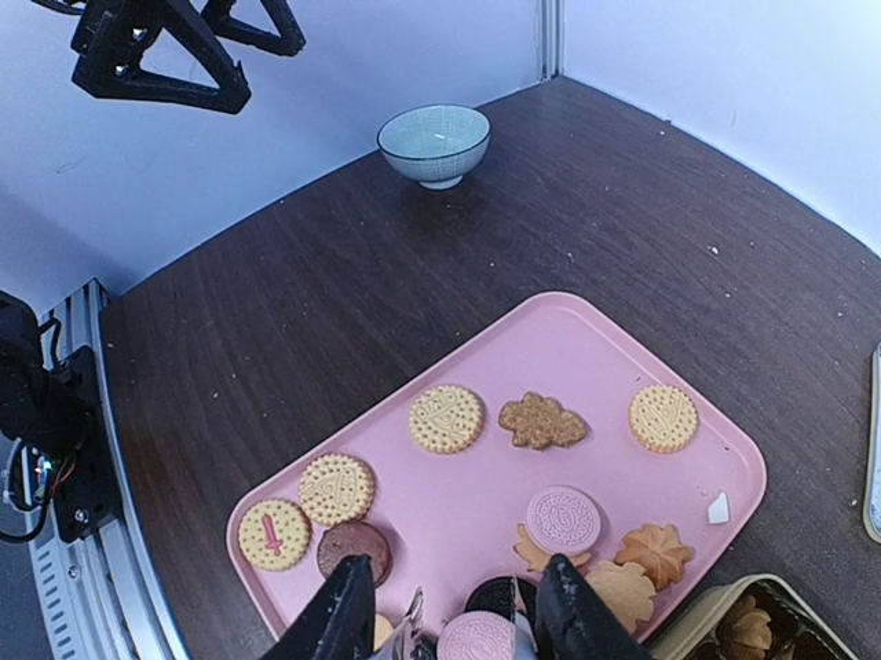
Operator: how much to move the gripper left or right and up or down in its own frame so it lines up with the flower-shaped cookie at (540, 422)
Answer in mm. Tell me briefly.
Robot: Shift 56 millimetres right and 84 millimetres down.
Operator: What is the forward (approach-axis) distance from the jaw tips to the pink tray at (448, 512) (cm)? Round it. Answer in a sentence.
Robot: Along where the gripper points, the separation between its tips and the pink tray at (448, 512) is 14 centimetres.
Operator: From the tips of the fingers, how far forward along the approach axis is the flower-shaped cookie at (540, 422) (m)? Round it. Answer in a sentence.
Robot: The gripper's remaining advance to be level with the flower-shaped cookie at (540, 422) is 0.18 metres.
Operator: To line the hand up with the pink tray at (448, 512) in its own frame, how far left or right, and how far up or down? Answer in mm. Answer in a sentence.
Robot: It's 2 millimetres left and 123 millimetres down in the gripper's frame.
